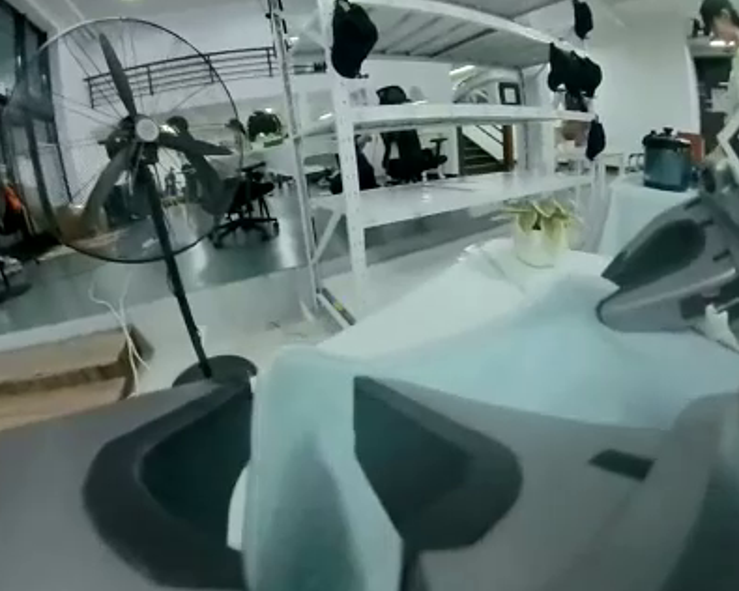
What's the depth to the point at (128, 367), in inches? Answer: roughly 39.9 in
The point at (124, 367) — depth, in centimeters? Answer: roughly 98.4 cm
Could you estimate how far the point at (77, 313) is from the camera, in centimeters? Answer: roughly 109.3 cm
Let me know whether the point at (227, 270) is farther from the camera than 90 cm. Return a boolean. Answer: true
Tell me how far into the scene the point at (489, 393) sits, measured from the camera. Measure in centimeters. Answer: roughly 18.3 cm
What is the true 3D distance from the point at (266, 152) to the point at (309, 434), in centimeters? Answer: roughly 215.5 cm
